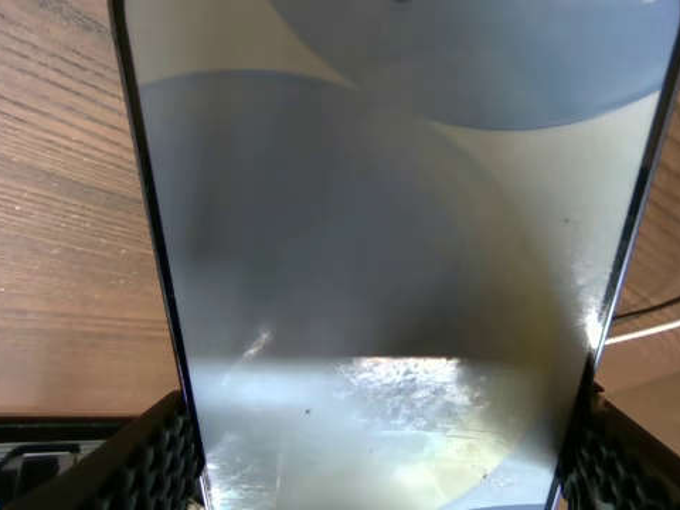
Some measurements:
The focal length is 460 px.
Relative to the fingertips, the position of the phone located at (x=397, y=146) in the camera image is higher.
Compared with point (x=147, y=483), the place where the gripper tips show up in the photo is higher.
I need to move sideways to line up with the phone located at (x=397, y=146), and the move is 5 millimeters to the right.
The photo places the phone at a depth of 65 millimeters.
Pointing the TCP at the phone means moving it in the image up.
